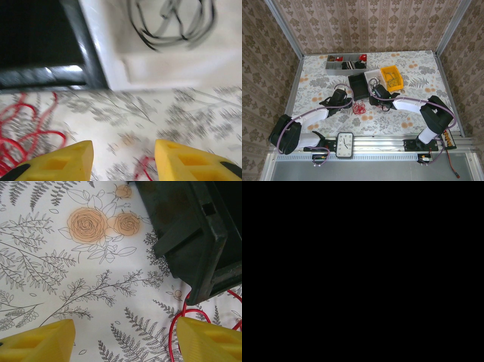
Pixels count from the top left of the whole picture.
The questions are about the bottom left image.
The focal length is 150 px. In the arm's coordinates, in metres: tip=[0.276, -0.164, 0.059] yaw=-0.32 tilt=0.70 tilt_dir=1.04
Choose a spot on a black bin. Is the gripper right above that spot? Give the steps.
Black bin: at (196, 256)
Spot straight below the gripper: (116, 319)
Error right in the picture: about 0.049 m
Error up in the picture: about 0.045 m
Picture right, in the arm's axes = (cos(yaw), sin(yaw)) = (cos(-0.32), sin(-0.32)) = (0.949, -0.315)
Picture up, in the arm's axes = (-sin(yaw), cos(yaw)) = (0.315, 0.949)
Move = error right * picture right + error up * picture up = 0.049 * (0.949, -0.315) + 0.045 * (0.315, 0.949) = (0.061, 0.027) m
New position = tip + move = (0.276, -0.164) + (0.061, 0.027) = (0.337, -0.137) m
Distance to move = sqrt(0.061^2 + 0.027^2) = 0.067 m
Lined up (within 0.02 m)? 0.067 >= 0.02, so no
